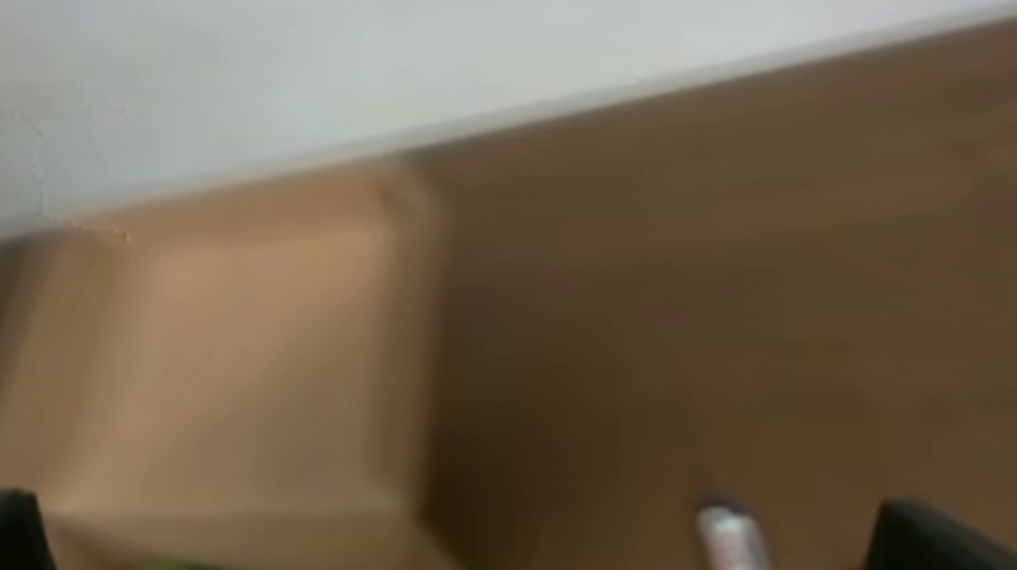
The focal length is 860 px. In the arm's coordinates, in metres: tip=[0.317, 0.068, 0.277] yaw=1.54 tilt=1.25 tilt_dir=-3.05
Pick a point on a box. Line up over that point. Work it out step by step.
Box: pixel (207, 405)
Spot straight below the gripper: below the image
Error right in the image: about -0.195 m
Error up in the image: about 0.177 m
Image right, in the arm's axes = (cos(yaw), sin(yaw)) = (cos(1.54), sin(1.54)) = (0.031, 1.000)
Image up, in the arm's axes = (-sin(yaw), cos(yaw)) = (-1.000, 0.031)
Move = error right * image right + error up * image up = -0.195 * (0.031, 1.000) + 0.177 * (-1.000, 0.031) = (-0.183, -0.190) m
Goal = tip + move = (0.317, 0.068) + (-0.183, -0.190) = (0.134, -0.122) m
Distance to move = sqrt((-0.183)^2 + (-0.190)^2) = 0.264 m
Lined up before moving (within 0.02 m)? 0.264 >= 0.02, so no
